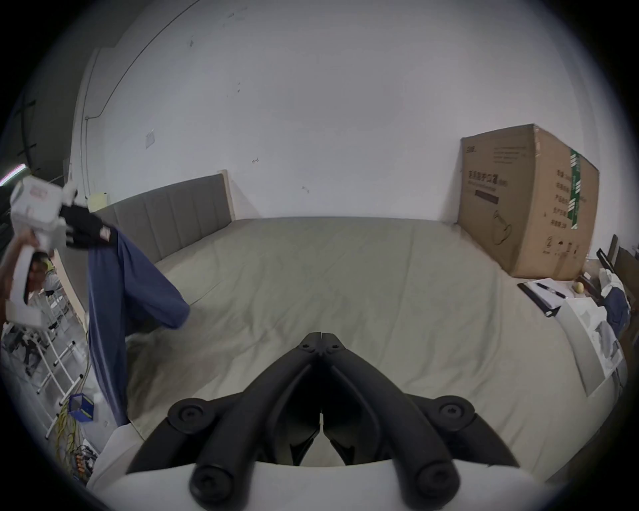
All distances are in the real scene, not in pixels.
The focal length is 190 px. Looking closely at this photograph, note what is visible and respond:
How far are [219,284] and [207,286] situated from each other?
4.3cm

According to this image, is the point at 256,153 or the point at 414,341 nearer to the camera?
the point at 414,341

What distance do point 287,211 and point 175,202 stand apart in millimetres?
700

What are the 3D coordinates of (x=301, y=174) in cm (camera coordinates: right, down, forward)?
(-10.6, -49.6, 108.2)

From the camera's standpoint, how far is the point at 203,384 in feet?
0.769

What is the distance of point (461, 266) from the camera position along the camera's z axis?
19.70 inches

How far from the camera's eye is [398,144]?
85.7 centimetres

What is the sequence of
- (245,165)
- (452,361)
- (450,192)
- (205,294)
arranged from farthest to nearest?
(245,165)
(450,192)
(205,294)
(452,361)

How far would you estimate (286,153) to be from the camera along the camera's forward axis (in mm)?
1045

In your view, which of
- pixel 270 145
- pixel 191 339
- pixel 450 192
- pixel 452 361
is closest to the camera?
pixel 452 361

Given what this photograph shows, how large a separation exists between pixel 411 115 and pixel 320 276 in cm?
98.1

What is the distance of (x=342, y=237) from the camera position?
785 mm

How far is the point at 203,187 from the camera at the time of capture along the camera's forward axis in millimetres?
994

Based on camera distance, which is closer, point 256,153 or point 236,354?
point 236,354

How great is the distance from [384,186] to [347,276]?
71.0 cm

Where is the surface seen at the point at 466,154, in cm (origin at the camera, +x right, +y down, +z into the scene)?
(77.9, -53.7, 70.3)

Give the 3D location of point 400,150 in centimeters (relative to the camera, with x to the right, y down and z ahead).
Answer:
(44.1, -57.2, 87.0)

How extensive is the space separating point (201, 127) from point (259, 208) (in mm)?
864

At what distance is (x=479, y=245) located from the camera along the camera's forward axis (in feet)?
2.076

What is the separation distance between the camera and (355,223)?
0.938 m

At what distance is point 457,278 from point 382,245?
1.006 ft

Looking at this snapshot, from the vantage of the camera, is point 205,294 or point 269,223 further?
point 269,223

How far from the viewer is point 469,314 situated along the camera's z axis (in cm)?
32.2
